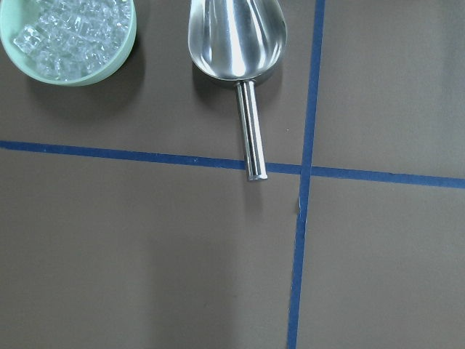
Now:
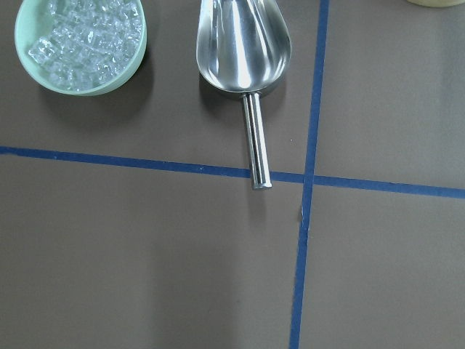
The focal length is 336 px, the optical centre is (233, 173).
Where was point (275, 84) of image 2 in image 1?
[270, 72]
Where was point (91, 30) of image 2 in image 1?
[79, 17]
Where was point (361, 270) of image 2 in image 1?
[360, 263]
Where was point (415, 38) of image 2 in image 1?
[416, 23]
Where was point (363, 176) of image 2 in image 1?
[362, 166]
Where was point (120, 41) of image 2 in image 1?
[108, 28]
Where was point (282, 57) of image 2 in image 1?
[278, 44]
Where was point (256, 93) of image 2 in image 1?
[250, 81]
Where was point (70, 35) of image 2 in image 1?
[56, 23]
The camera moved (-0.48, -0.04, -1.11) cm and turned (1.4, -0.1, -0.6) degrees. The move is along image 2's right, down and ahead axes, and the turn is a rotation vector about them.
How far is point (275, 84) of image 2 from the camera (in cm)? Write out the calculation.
Same point in image 1: (270, 72)
Lens distortion: small
Corrected for the turn = (270, 72) rotated by (-1.4, 0.1, 0.6) degrees = (271, 81)
Shift in x = 271 - 275 = -4 px, too small to triangulate
Depth: about 33.7 cm
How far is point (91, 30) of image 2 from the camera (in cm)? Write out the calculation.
Same point in image 1: (79, 17)
Lens distortion: small
Corrected for the turn = (79, 17) rotated by (-1.4, 0.1, 0.6) degrees = (83, 25)
Shift in x = 83 - 91 = -8 px, too small to triangulate
Depth: about 35.7 cm
